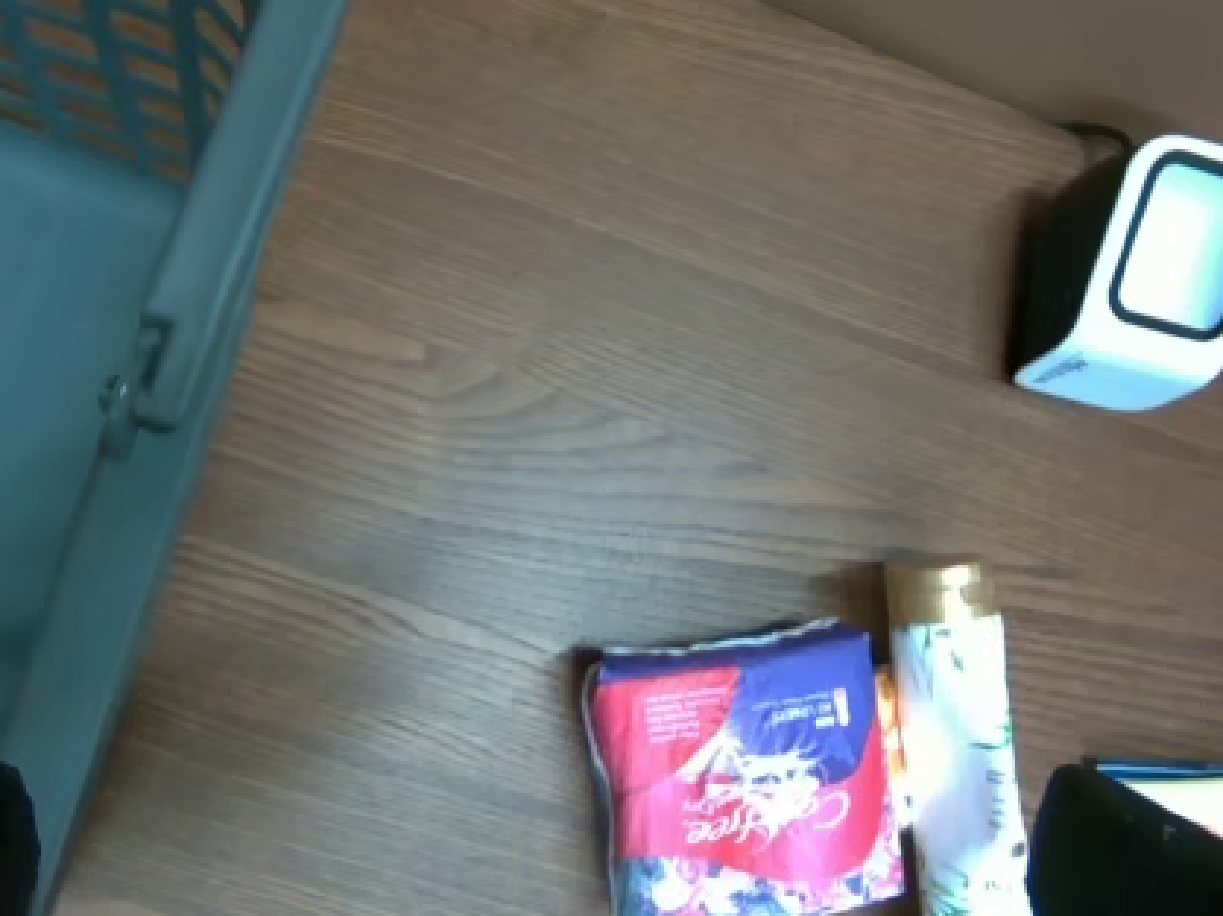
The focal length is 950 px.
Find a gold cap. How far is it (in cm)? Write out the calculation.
Location: (937, 592)
Endpoints: (886, 595), (991, 587)
Size in pixels = sqrt((991 - 886)**2 + (595 - 587)**2) = 105 px
Actual size ~ 4.7 cm
Depth = focal length * actual size / size in pixels = 950 * 4.7 / 105 = 42.5 cm
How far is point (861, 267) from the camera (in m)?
0.520
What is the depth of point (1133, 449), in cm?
53.8
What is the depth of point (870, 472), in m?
0.506
